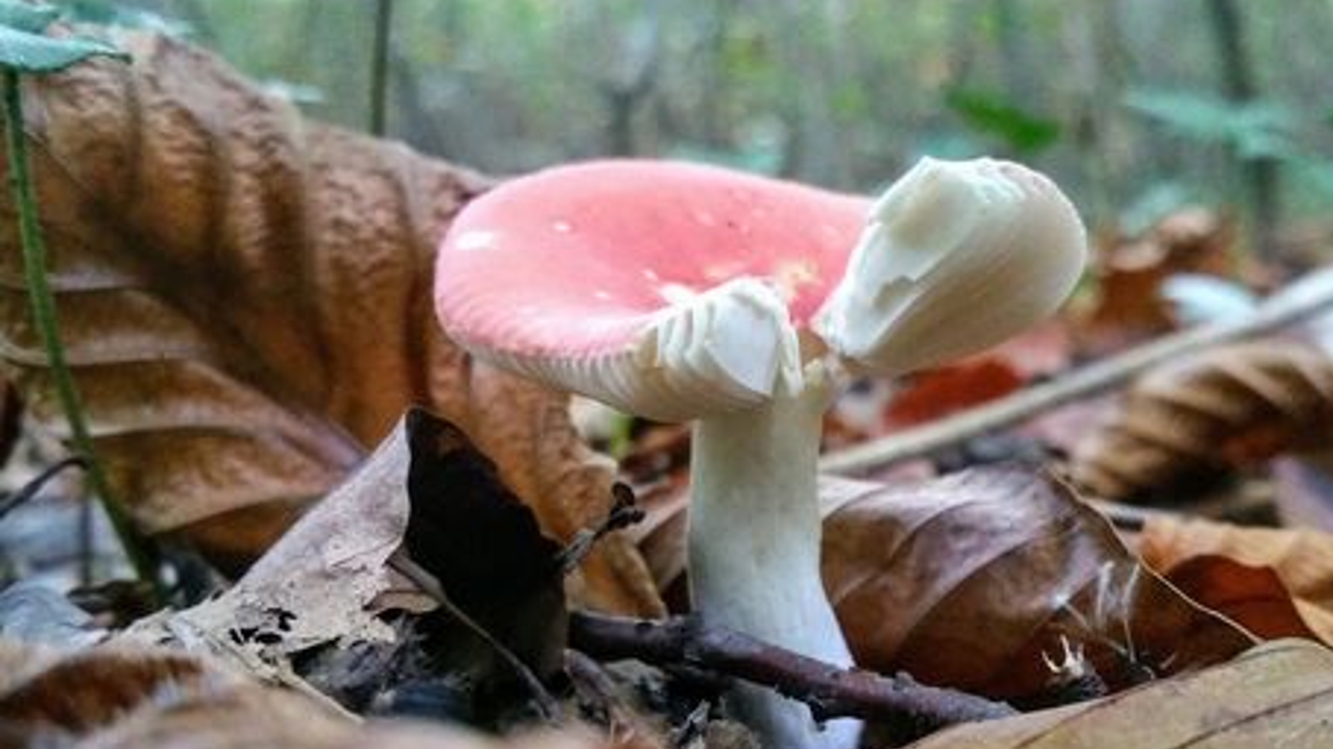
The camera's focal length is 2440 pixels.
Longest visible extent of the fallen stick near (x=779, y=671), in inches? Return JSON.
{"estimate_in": 2}

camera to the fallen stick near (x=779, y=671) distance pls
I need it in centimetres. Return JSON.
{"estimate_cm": 26}

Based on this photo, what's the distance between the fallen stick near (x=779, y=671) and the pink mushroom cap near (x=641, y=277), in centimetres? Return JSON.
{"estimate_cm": 5}

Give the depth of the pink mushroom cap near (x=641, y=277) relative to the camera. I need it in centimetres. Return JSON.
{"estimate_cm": 28}

